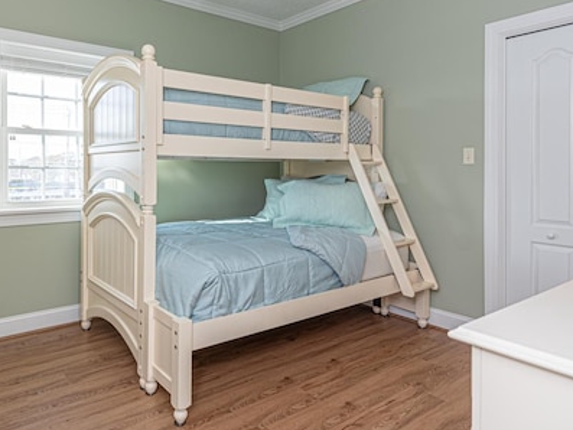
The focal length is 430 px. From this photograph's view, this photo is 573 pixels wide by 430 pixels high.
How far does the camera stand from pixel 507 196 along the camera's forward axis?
2893 mm

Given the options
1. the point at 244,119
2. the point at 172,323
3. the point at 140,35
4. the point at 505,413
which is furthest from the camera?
the point at 140,35

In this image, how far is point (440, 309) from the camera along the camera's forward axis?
319 centimetres

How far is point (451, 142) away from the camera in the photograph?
3041mm

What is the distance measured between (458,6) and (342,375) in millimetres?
2447

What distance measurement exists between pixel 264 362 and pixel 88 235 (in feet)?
4.64

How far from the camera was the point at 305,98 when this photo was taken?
2.69m

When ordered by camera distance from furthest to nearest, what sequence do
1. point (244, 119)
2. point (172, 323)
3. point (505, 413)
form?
point (244, 119) → point (172, 323) → point (505, 413)

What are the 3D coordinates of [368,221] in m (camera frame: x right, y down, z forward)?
(0.54, 0.03, 3.01)

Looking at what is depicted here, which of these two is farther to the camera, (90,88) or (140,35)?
(140,35)

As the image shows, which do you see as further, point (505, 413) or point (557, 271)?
point (557, 271)

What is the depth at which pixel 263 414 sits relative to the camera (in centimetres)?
196

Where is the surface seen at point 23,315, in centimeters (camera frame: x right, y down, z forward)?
(-174, 67, 266)

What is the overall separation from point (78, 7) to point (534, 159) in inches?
123

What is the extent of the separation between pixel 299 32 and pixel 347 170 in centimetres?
150

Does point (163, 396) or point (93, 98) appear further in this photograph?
point (93, 98)

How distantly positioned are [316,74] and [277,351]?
7.87 ft

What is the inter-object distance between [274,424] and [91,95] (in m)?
2.19

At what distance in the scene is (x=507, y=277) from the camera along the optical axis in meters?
2.94

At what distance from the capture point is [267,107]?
2.46m

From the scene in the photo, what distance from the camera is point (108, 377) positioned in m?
2.19

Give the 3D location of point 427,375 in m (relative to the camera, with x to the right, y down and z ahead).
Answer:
(0.72, 0.83, 2.43)

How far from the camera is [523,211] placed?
9.35 feet
